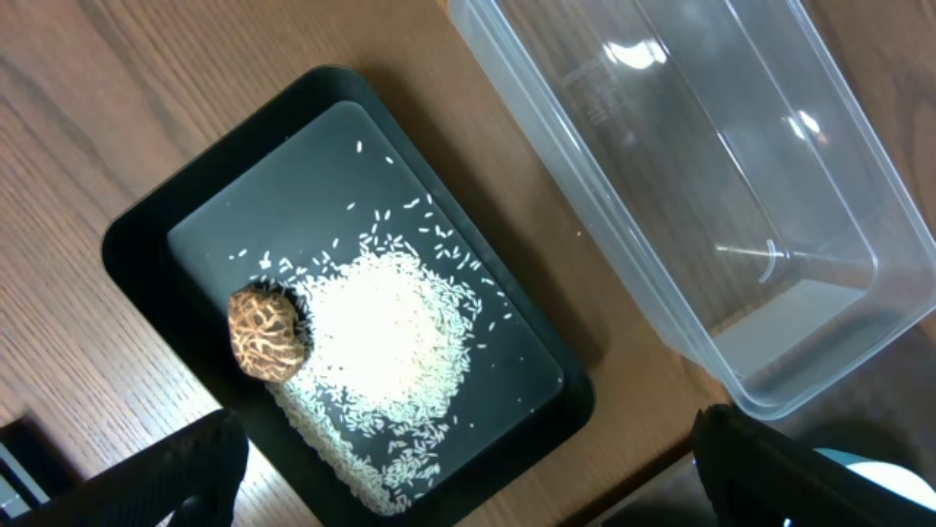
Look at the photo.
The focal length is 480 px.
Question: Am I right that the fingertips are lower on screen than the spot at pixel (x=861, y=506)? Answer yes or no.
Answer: No.

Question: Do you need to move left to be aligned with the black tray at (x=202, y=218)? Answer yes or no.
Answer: Yes

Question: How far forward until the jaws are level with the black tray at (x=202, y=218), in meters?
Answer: Close to 0.222 m.

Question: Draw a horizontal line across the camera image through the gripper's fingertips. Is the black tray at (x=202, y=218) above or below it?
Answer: The black tray at (x=202, y=218) appears above the gripper's fingertips in the camera image.

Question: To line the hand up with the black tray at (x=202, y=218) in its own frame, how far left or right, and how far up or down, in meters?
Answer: Move the gripper 0.178 m to the left and 0.038 m down.

